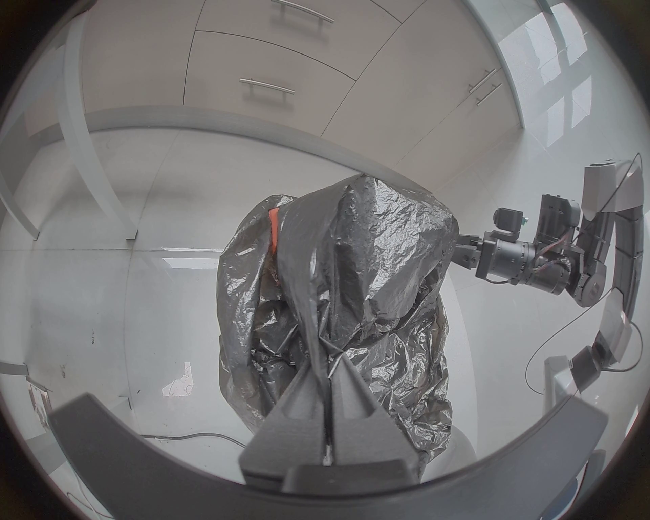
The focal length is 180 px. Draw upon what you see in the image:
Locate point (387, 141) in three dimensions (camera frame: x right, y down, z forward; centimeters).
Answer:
(24.4, -46.9, 58.4)

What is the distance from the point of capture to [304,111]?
17.18 inches

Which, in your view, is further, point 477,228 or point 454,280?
point 454,280

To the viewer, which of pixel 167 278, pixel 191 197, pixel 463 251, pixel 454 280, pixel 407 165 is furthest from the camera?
pixel 454 280

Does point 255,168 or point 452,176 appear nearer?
point 255,168

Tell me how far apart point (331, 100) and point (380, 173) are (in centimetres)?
47.0

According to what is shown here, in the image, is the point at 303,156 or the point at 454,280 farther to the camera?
the point at 454,280

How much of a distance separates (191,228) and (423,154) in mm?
911

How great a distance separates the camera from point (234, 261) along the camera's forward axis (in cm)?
10.1

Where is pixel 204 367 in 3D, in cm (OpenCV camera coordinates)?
(-22.1, 19.4, 25.0)

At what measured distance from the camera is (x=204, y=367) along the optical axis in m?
0.250

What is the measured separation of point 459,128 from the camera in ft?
1.673

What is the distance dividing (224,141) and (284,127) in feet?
0.685

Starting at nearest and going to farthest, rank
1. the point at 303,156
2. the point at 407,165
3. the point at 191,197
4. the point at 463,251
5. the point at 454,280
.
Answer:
1. the point at 463,251
2. the point at 191,197
3. the point at 303,156
4. the point at 407,165
5. the point at 454,280

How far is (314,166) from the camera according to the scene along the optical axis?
24.80 inches

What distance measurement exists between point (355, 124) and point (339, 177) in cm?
22.3

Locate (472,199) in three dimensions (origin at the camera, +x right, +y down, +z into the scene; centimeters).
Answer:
(78.6, -32.9, 73.8)

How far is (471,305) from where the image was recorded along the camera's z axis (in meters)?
0.738

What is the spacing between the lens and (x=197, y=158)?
0.392 meters

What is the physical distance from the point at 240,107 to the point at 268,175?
0.229 metres

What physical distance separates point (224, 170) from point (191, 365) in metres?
0.488

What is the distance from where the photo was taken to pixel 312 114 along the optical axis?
1.483 ft

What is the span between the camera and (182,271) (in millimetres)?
293
